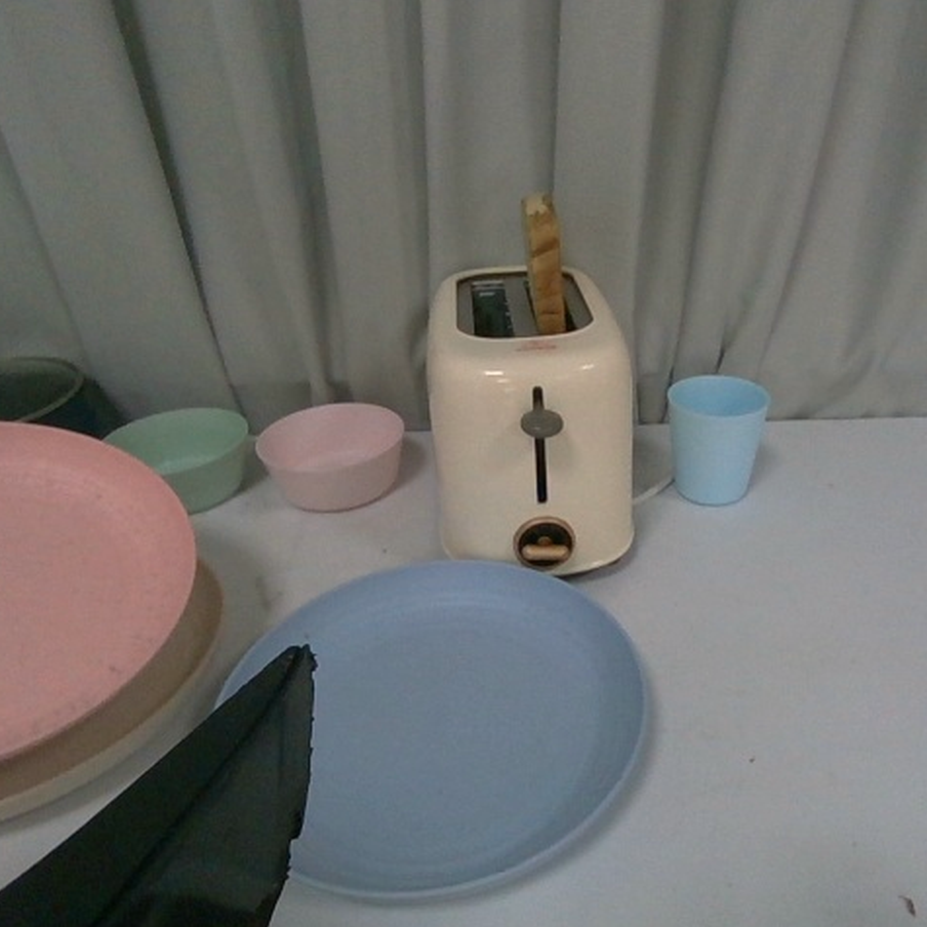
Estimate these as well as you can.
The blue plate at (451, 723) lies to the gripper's left.
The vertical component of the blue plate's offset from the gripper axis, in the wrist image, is 10.2 inches down.
